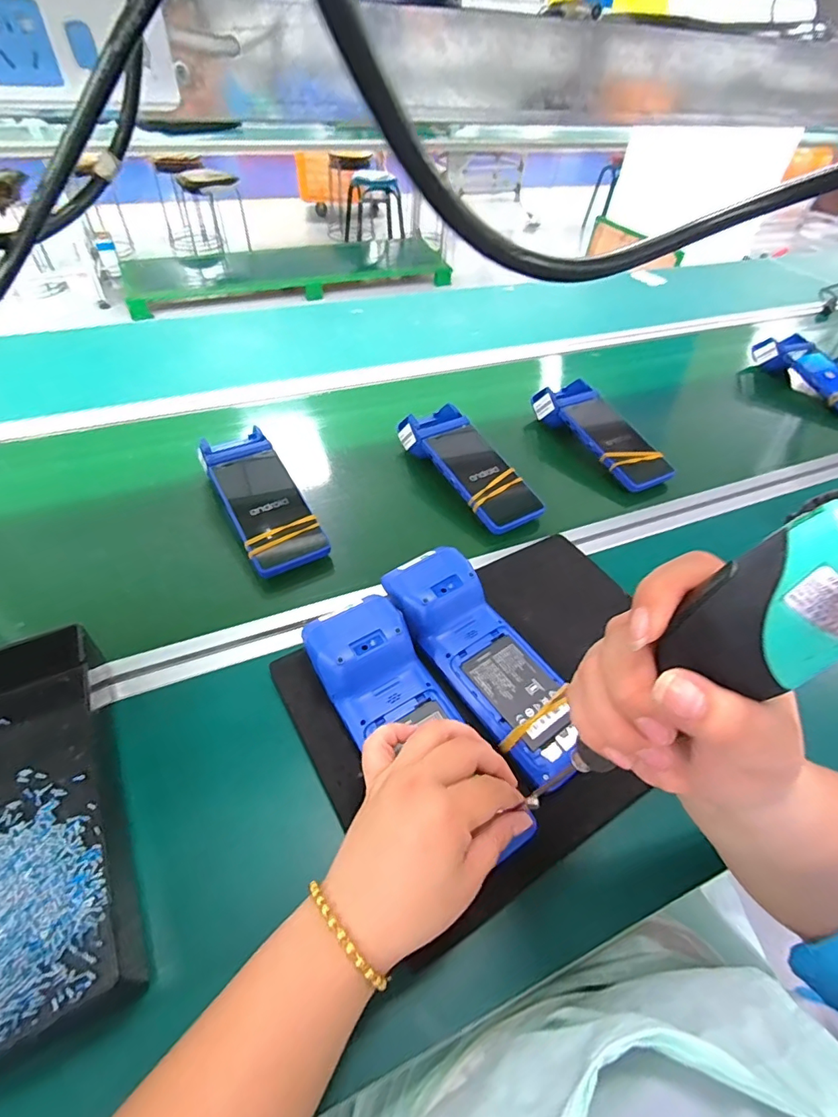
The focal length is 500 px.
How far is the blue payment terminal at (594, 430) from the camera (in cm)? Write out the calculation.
Edges: (544, 388), (664, 482)
Actual size ≈ 21.7 cm
Apparent size = √((664 − 544)² + (482 − 388)²) = 152 px
Distance = focal length × actual size ÷ apparent size = 500 × 21.7 ÷ 152 = 71.4 cm
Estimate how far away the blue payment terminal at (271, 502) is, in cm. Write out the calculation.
Edges: (235, 441), (298, 568)
Actual size ≈ 16.3 cm
Apparent size = √((298 − 235)² + (568 − 441)²) = 142 px
Distance = focal length × actual size ÷ apparent size = 500 × 16.3 ÷ 142 = 57.4 cm
